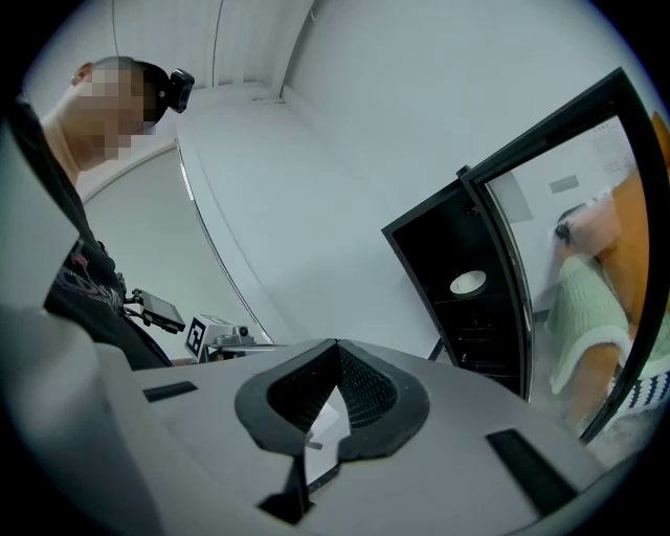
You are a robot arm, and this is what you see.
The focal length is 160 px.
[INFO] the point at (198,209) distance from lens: 25.3 inches
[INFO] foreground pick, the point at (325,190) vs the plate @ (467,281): the plate @ (467,281)
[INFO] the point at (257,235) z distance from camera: 29.0 inches
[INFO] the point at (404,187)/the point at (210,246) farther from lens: the point at (404,187)
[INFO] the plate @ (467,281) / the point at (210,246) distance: 48.0 inches
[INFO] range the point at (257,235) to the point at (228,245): 5.8 inches
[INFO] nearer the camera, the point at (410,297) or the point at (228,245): the point at (228,245)
